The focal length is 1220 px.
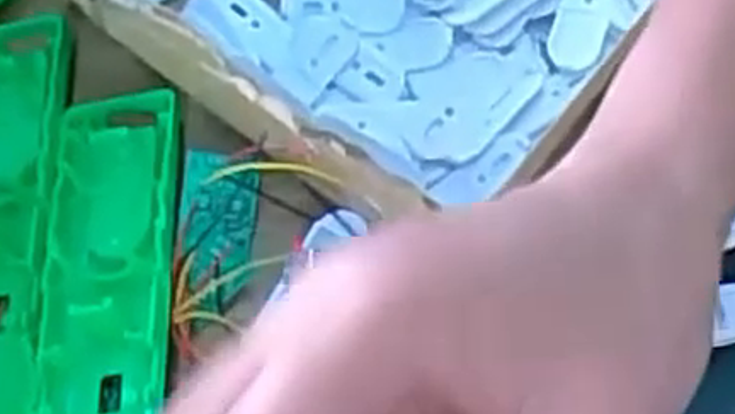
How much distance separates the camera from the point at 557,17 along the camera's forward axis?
1.487 ft

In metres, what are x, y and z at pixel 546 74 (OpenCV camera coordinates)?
(0.067, -0.049, 0.447)

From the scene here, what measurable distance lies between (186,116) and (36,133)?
2.09 inches

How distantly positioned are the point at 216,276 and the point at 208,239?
0.015 m

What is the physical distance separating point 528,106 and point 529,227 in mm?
226

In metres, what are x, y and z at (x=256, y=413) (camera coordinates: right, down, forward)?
(-0.017, 0.033, 0.199)

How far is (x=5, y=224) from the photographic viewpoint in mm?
458

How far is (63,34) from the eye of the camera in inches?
18.68

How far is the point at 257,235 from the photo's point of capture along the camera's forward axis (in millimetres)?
445

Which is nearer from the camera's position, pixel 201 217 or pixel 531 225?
pixel 531 225

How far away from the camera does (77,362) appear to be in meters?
0.411

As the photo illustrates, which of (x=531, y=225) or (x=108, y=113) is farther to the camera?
(x=108, y=113)

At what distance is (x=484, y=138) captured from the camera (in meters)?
0.435

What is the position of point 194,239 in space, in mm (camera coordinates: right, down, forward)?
(-59, 11, 436)

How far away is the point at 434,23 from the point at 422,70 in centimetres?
1.9

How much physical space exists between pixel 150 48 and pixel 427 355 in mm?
257

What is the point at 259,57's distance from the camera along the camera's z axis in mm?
461

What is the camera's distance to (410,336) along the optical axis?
20.7cm

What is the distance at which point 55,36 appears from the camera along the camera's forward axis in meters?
0.473

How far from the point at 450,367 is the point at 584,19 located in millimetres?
270
